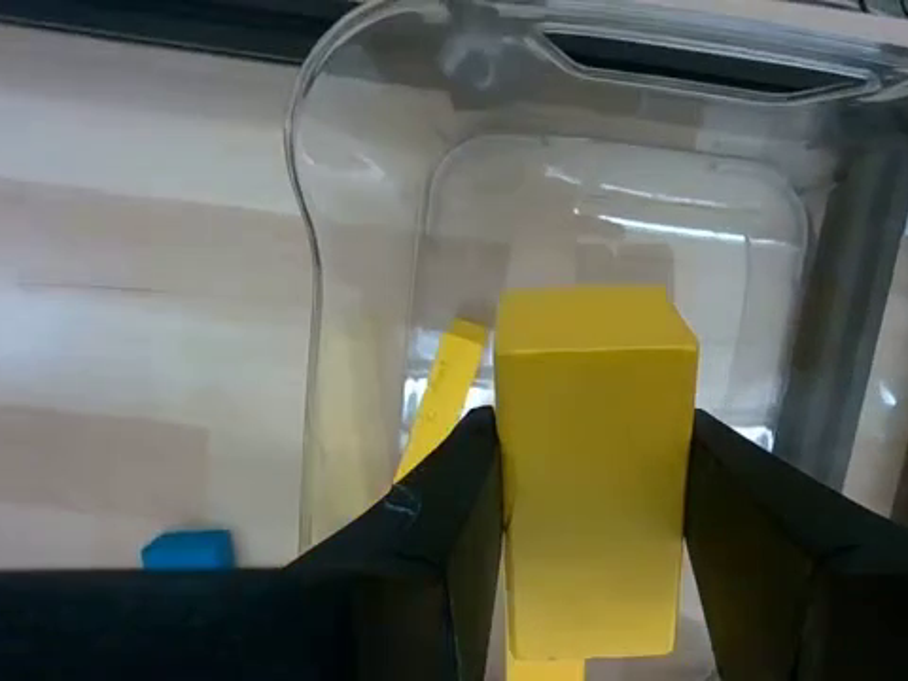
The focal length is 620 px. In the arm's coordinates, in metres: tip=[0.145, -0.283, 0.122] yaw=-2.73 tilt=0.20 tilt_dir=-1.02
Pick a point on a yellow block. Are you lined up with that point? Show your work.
Yellow block: at (593, 343)
Going straight down, the gripper lands at: (603, 441)
Gap right in the picture ≈ -0.002 m
Gap up in the picture ≈ 0.020 m
Picture right, in the arm's axes = (cos(yaw), sin(yaw)) = (cos(-2.73), sin(-2.73)) = (-0.916, -0.400)
Picture up, in the arm's axes = (-sin(yaw), cos(yaw)) = (0.400, -0.916)
Move = gap right · picture right + gap up · picture up = -0.002 · (-0.916, -0.400) + 0.020 · (0.400, -0.916) = (0.010, -0.018) m
Target = tip + move = (0.145, -0.283) + (0.010, -0.018) = (0.155, -0.301) m
Length of the move = √(0.010² + (-0.018)²) = 0.021 m
Lined up (within 0.02 m)? 0.021 ≥ 0.02, so no
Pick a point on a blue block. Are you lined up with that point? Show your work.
Blue block: at (186, 549)
Going straight down, the gripper lands at: (603, 441)
Gap right in the picture ≈ -0.156 m
Gap up in the picture ≈ -0.087 m
Picture right, in the arm's axes = (cos(yaw), sin(yaw)) = (cos(-2.73), sin(-2.73)) = (-0.916, -0.400)
Picture up, in the arm's axes = (-sin(yaw), cos(yaw)) = (0.400, -0.916)
Move = gap right · picture right + gap up · picture up = -0.156 · (-0.916, -0.400) + (-0.087) · (0.400, -0.916) = (0.108, 0.142) m
Target = tip + move = (0.145, -0.283) + (0.108, 0.142) = (0.253, -0.141) m
Length of the move = √(0.108² + 0.142²) = 0.178 m
Lined up (within 0.02 m)? 0.178 ≥ 0.02, so no
